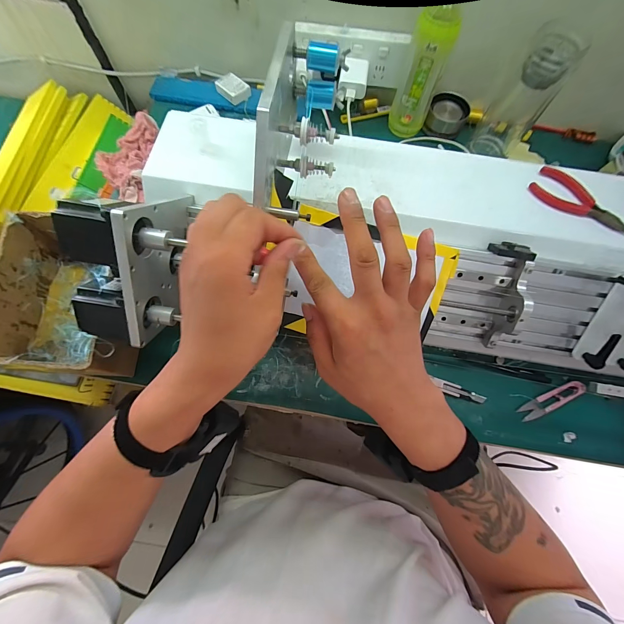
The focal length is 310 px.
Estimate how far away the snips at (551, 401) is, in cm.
42.2
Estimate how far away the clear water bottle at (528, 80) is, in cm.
48.2
